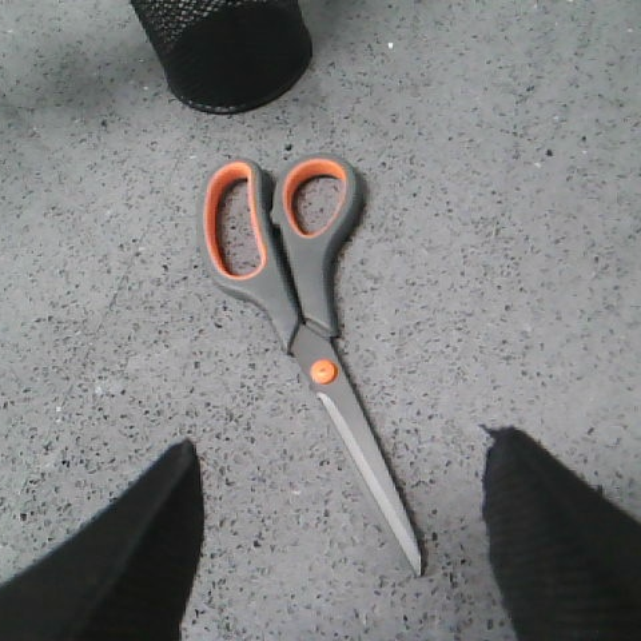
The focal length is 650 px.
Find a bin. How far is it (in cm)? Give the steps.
Position in the image: (225, 50)
Edge pixels: (158, 57), (311, 57)
Size in pixels = 311 − 158 = 153 px
Physical size ≈ 8.0 cm
Depth = focal length × physical size / size in pixels = 650 × 8.0 / 153 = 34.0 cm
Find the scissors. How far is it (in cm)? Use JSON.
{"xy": [301, 322], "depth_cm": 27.1}
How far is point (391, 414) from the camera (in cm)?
25.2
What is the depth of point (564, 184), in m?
0.29
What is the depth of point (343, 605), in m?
0.22
